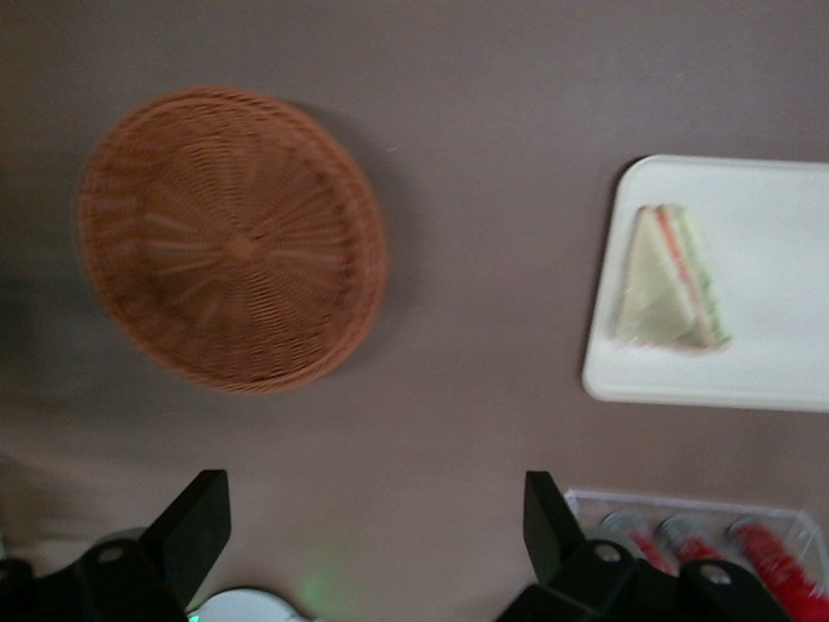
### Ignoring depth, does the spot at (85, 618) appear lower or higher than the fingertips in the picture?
Lower.

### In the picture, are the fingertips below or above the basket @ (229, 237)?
Below.

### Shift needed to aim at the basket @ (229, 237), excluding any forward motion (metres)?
left by 0.176 / up by 0.075

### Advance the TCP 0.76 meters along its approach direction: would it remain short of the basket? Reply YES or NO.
NO.

